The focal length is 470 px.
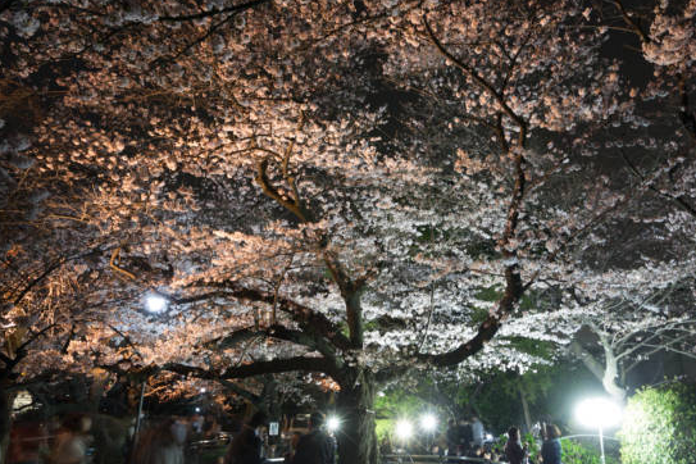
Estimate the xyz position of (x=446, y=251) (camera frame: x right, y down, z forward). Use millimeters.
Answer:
(3811, 762, 17772)

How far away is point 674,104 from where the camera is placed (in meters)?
8.87

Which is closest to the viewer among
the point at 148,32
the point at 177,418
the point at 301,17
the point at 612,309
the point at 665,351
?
the point at 177,418

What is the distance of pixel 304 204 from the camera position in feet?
39.4

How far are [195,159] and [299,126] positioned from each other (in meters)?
2.77

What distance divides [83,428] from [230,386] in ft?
46.6

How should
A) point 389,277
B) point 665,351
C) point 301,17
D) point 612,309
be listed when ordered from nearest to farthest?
point 301,17
point 389,277
point 612,309
point 665,351

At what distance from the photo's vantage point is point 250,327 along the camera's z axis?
39.4 feet

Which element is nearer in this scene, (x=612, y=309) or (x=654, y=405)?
(x=654, y=405)

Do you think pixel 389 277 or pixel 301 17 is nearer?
pixel 301 17

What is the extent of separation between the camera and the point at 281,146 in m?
11.4

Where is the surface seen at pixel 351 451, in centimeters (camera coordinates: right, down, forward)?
(13, 526, 1129)

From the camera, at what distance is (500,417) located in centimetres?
2272

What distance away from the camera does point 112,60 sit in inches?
451

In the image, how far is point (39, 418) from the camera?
74.4ft

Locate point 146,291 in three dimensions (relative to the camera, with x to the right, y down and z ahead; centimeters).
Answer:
(-483, 146, 1211)

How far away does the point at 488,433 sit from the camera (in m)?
22.0

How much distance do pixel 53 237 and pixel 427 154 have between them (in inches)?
453

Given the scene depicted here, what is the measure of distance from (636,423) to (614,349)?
6504 mm

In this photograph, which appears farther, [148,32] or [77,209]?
[77,209]

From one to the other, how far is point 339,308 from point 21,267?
806cm

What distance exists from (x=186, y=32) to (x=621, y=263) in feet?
60.4

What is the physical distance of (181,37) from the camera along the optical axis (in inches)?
360
